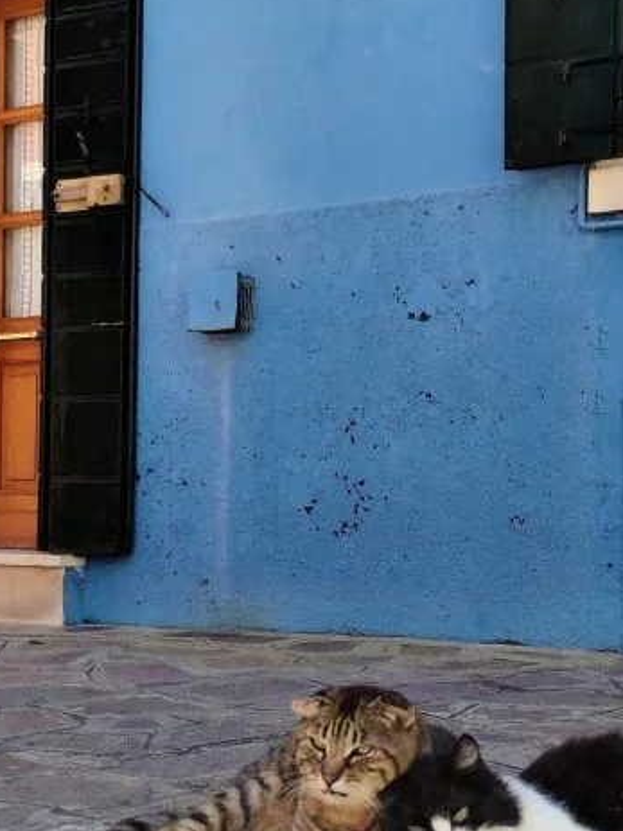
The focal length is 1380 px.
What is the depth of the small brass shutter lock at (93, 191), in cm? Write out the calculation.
Edge pixels: (51, 197), (126, 188)
Physical size ≈ 37.2 cm
Size in pixels = sqrt((126 - 51)^2 + (197 - 188)^2) = 76 px
Distance from the camera = focal length * physical size / size in pixels = 1380 * 37.2 / 76 = 675.5 cm
